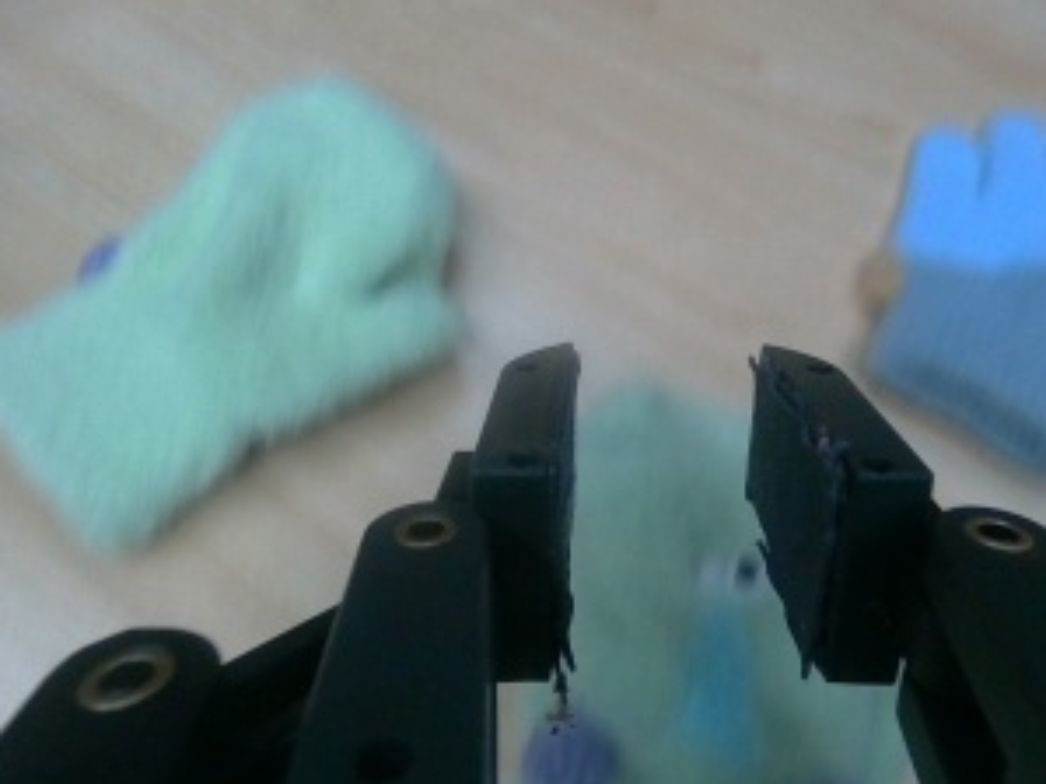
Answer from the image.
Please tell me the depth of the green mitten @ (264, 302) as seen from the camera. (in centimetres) Approx. 16.4 cm
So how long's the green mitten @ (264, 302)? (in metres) Approx. 0.105 m
